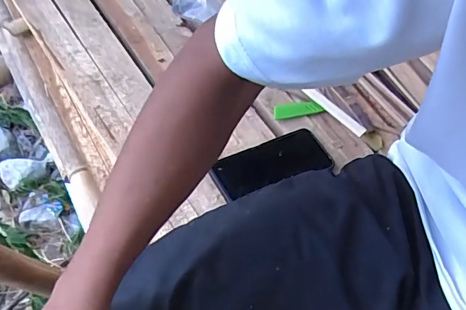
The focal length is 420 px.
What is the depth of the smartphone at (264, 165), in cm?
59.2
